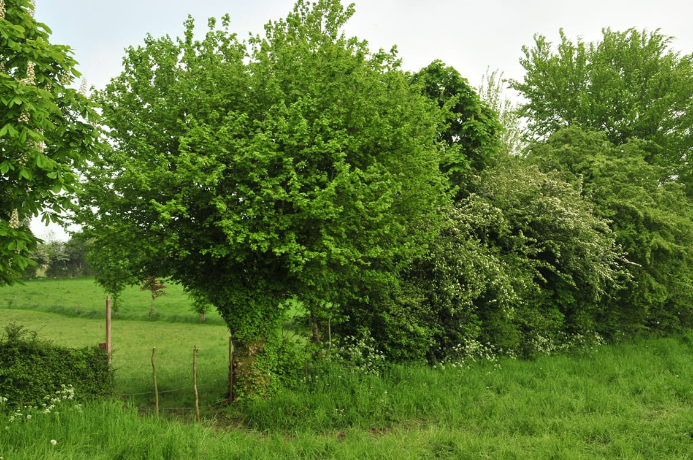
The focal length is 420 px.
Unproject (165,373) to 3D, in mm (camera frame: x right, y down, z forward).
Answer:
(-6488, 5121, 15119)

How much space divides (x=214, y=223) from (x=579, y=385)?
9.93 metres

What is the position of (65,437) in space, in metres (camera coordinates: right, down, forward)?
(-4.49, 3.31, 6.77)

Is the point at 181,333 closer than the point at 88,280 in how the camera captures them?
Yes

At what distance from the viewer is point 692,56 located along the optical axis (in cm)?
2492

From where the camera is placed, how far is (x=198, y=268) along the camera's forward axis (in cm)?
1057

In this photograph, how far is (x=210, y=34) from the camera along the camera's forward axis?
11215 millimetres

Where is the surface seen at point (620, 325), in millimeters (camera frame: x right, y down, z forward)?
(11001, 3850, 16866)

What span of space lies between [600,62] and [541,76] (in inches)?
127

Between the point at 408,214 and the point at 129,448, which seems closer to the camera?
the point at 129,448

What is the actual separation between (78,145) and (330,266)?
5.73 m

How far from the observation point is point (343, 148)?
9.85 metres

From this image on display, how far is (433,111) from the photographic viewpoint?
40.7 ft

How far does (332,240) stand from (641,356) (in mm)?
12257

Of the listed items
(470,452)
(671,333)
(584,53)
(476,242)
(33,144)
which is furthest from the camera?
(584,53)

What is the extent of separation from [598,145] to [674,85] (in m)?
8.27

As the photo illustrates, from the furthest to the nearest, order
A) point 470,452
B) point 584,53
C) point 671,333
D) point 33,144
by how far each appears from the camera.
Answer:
point 584,53 → point 671,333 → point 470,452 → point 33,144

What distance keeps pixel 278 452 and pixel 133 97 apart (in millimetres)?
8926

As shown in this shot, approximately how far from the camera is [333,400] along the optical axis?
9.28m

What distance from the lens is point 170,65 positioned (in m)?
10.6

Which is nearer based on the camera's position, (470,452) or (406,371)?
(470,452)

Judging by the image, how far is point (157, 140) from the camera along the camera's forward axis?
33.0ft

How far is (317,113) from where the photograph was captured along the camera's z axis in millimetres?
9610
